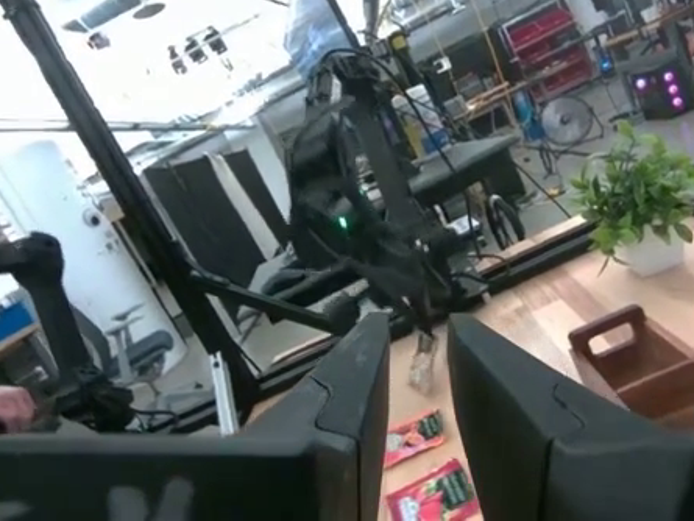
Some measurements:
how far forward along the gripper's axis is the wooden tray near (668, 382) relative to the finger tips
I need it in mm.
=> 229
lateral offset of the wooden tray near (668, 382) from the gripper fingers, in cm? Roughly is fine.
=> 22 right
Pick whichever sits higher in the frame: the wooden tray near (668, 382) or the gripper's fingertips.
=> the gripper's fingertips
